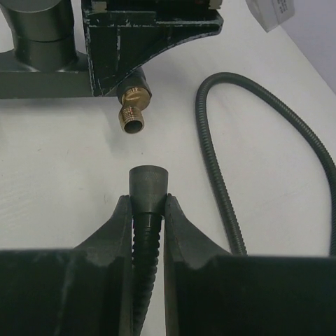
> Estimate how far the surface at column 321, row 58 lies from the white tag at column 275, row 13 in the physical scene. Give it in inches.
15.1 inches
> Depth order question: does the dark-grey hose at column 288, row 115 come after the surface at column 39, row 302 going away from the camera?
yes
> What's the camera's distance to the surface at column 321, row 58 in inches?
20.5 inches
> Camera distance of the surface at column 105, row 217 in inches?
9.4 inches
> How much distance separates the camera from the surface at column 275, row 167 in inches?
14.0 inches
